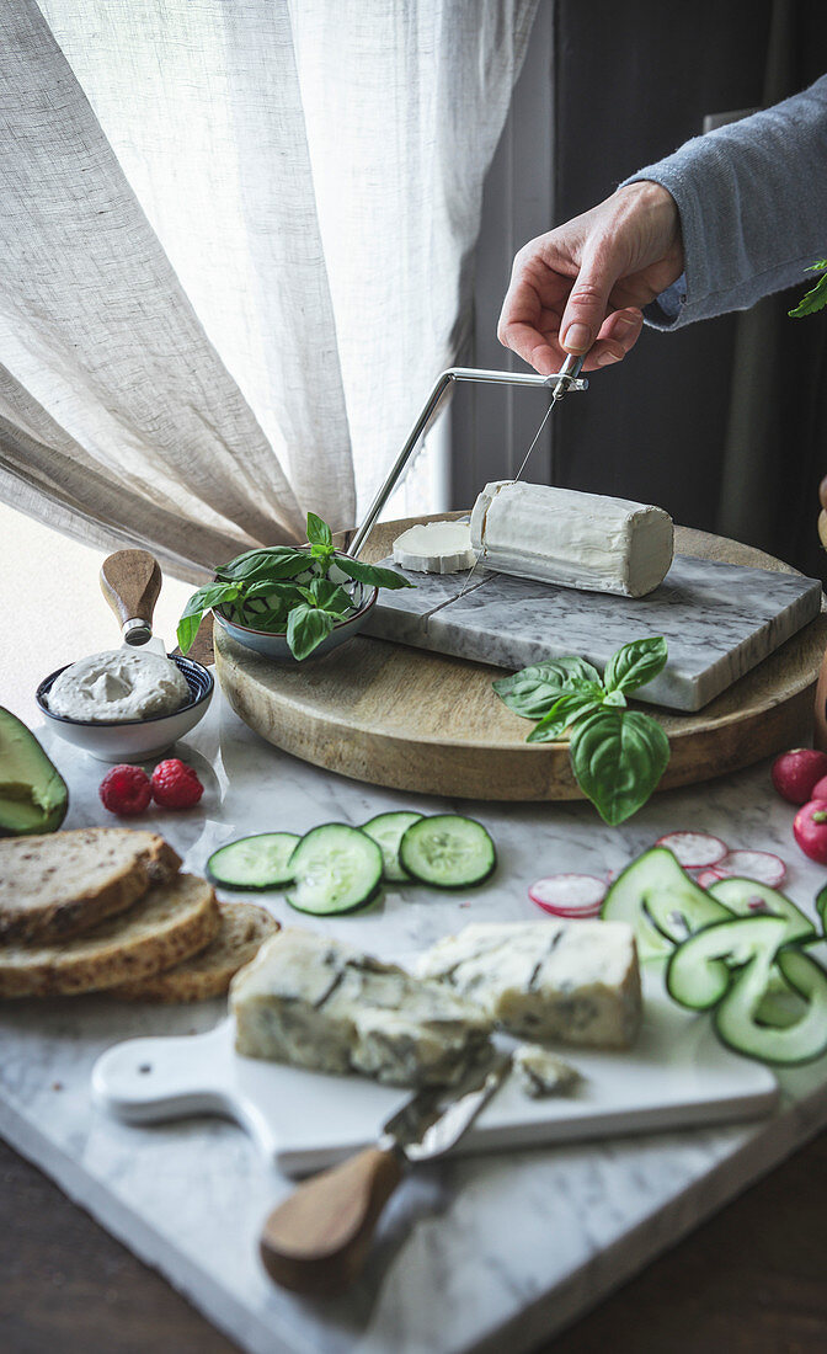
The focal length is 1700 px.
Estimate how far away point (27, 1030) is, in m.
0.757
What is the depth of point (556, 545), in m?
1.056
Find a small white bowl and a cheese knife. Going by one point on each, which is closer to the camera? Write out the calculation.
Small white bowl: at (133, 729), depth ≈ 92.4 cm
Cheese knife: at (366, 1187), depth ≈ 64.4 cm
Depths: 64.4 < 92.4
Closer to the camera: cheese knife
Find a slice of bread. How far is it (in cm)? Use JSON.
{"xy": [208, 960], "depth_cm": 77.4}
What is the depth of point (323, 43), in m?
1.275
